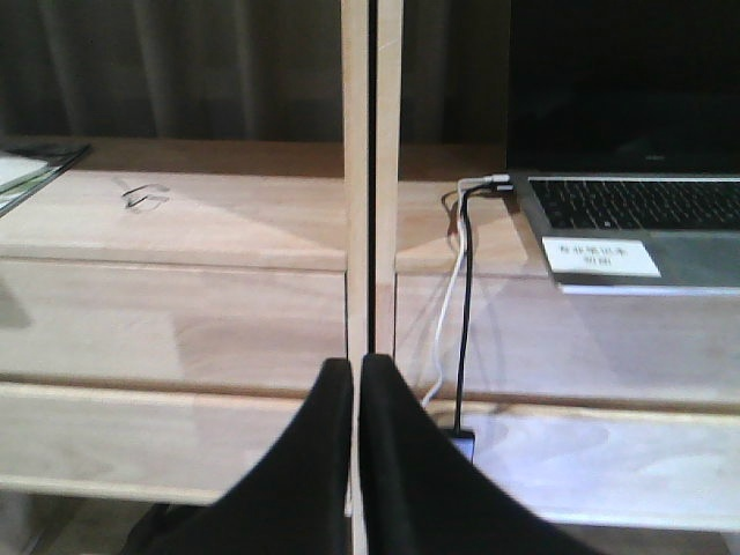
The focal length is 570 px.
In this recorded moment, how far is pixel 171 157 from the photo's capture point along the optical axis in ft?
2.335

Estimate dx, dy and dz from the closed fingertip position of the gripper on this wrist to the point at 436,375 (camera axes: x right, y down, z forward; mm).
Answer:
(75, 86, 425)

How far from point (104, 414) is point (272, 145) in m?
0.377

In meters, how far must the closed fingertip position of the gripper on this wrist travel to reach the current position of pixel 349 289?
0.383

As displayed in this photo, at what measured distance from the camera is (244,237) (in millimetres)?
517

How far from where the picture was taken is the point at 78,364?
58.3 cm

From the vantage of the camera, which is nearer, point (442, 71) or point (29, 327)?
point (29, 327)

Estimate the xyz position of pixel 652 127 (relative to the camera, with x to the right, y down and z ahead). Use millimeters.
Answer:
(309, -132, 602)

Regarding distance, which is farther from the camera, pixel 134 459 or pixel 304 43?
pixel 304 43

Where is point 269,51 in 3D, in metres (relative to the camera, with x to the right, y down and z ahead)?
(-0.121, -0.279, 0.787)

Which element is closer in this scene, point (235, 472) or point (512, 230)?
point (512, 230)

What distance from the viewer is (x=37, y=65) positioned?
2.716 ft

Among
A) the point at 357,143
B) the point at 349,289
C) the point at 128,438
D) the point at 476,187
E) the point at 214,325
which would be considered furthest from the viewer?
the point at 128,438

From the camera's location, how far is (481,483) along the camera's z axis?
7.2cm

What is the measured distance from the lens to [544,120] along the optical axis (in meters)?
0.608

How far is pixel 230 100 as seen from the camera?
82.4 cm

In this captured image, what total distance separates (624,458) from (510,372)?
0.158 meters

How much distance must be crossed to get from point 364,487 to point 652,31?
2.091 ft

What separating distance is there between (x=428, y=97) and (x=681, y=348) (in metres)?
0.441

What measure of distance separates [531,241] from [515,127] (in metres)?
0.163

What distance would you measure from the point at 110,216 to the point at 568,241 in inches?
16.75

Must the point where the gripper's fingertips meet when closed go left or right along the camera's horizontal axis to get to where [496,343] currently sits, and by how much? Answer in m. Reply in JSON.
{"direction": "right", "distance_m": 0.126}

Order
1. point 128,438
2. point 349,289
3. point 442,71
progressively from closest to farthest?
point 349,289 → point 128,438 → point 442,71

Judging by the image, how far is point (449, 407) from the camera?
55.9 centimetres

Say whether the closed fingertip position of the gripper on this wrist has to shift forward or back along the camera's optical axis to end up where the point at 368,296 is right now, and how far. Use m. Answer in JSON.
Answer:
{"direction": "forward", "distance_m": 0.389}

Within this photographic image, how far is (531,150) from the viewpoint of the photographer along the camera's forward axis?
0.612 metres

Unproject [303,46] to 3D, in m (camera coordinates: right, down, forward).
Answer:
(-0.074, -0.283, 0.781)
